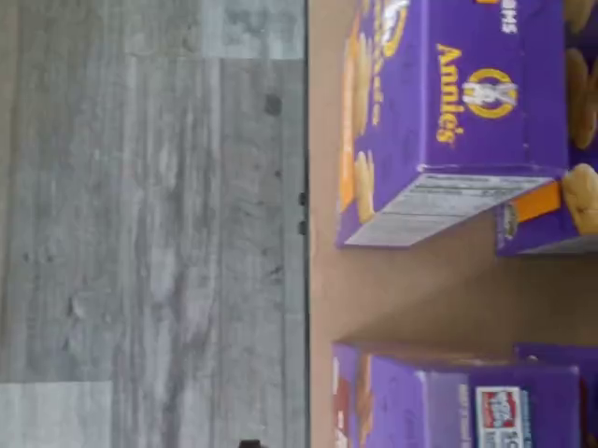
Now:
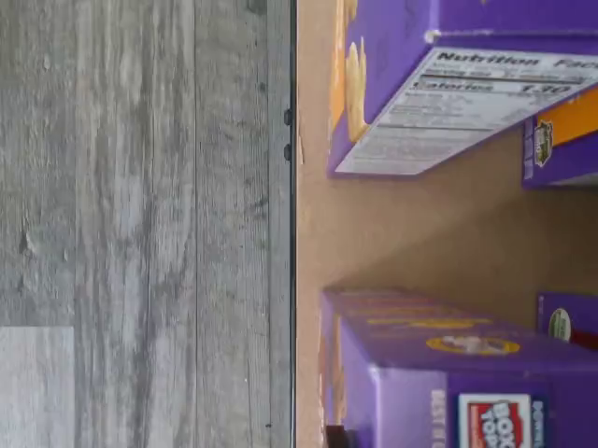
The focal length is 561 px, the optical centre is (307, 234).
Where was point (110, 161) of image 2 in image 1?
[148, 235]
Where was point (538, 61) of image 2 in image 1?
[489, 179]
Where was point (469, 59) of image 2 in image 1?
[445, 179]
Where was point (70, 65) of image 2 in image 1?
[117, 157]
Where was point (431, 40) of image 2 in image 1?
[420, 170]
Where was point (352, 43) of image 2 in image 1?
[360, 151]
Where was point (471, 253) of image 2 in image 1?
[456, 311]
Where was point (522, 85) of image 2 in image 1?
[482, 191]
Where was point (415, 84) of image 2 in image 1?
[410, 190]
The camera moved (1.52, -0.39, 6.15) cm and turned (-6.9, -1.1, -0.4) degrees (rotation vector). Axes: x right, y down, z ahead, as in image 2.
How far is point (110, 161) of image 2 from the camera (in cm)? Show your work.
Same point in image 1: (148, 235)
Lens distortion: small
With the camera's turn undone = (148, 235) rotated by (6.9, 1.1, 0.4) degrees = (159, 166)
Parallax in x = 159 - 110 = 49 px
Pixels from centre = 159 - 307 = -148 px
Depth = (focal length * move right - pixels from centre * move ahead) / parallax = (561 * 1.52 - (-148) * 6.15) / 49 = (852.72 - (-910.2)) / 49 = 1762.92 / 49 = 36.0 cm
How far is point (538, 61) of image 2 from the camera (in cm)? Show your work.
Same point in image 1: (489, 179)
Lens distortion: small
With the camera's turn undone = (489, 179) rotated by (6.9, 1.1, 0.4) degrees = (505, 110)
Parallax in y = 110 - 61 = 49 px
Pixels from centre = 110 - 234 = -124 px
Depth = (focal length * move down - pixels from centre * move ahead) / parallax = (561 * (-0.39) - (-124) * 6.15) / 49 = (-218.79 - (-762.6)) / 49 = 543.81 / 49 = 11.1 cm
